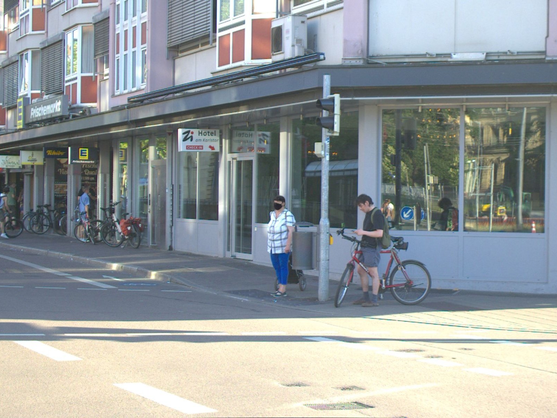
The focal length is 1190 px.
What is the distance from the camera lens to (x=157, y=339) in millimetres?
12720

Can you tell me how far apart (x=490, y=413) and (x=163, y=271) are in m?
15.0

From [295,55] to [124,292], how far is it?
594cm

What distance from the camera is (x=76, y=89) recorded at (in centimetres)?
3782

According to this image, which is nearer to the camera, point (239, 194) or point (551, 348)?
point (551, 348)

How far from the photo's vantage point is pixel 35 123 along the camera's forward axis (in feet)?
131

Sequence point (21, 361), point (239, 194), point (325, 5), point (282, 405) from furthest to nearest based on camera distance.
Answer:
1. point (239, 194)
2. point (325, 5)
3. point (21, 361)
4. point (282, 405)

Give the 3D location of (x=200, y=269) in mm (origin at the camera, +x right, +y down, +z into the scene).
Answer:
(-1516, 1163, 23297)

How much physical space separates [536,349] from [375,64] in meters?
7.59

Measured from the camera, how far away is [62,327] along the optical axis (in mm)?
13517

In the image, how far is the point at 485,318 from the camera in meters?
16.1

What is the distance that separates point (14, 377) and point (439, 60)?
1144 centimetres

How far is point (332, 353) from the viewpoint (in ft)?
38.8

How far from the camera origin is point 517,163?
2918cm

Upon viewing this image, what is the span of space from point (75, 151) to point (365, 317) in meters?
24.3

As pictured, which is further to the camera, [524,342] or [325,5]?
[325,5]

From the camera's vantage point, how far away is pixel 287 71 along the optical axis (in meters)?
22.9

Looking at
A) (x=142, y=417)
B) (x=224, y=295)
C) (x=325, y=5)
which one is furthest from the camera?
(x=325, y=5)

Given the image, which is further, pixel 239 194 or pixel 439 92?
pixel 239 194

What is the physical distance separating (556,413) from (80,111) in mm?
28004

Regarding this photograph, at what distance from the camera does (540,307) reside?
681 inches

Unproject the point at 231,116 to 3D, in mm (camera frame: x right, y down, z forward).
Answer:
(-1056, -2044, 26651)

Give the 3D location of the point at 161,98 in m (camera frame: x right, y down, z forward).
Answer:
(-2.86, -2.68, 29.14)
